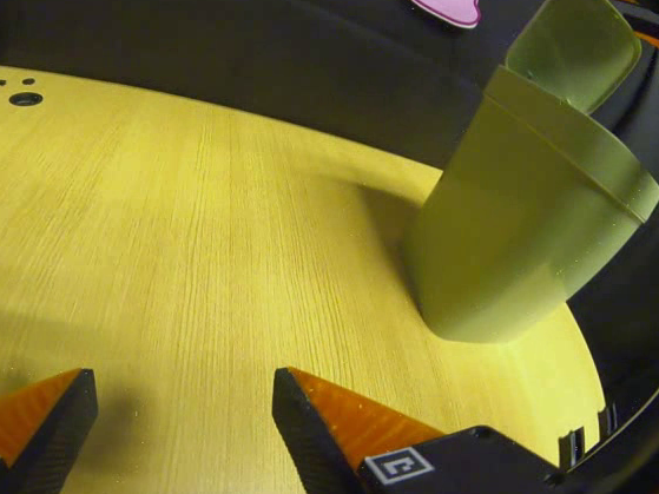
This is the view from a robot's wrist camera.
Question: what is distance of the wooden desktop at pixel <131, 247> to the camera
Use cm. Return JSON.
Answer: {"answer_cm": 30.4}

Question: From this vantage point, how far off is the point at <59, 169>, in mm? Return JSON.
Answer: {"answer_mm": 327}

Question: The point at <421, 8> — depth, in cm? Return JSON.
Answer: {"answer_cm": 47.5}

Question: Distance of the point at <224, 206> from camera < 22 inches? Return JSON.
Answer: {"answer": true}

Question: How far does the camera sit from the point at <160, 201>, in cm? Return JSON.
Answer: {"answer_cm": 37.0}

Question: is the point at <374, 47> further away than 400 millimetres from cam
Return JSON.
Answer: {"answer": true}

